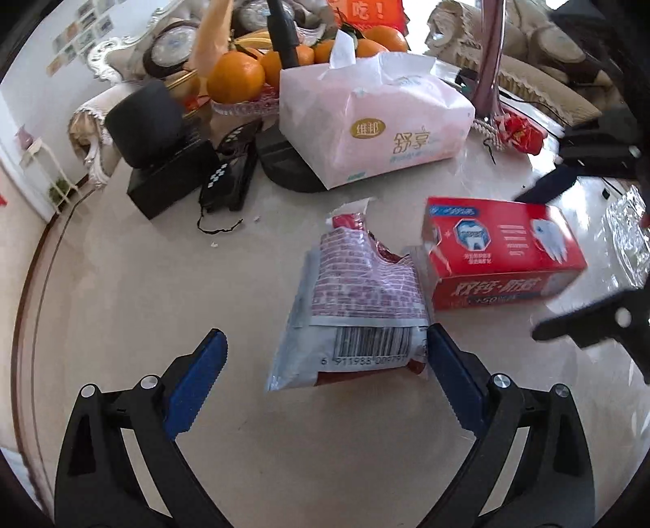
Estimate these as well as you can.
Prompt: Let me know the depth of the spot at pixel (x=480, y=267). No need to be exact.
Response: 10 centimeters.

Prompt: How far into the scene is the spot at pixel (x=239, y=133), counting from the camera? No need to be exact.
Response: 23 centimeters.

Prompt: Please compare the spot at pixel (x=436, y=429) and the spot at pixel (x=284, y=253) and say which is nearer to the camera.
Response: The spot at pixel (x=436, y=429).

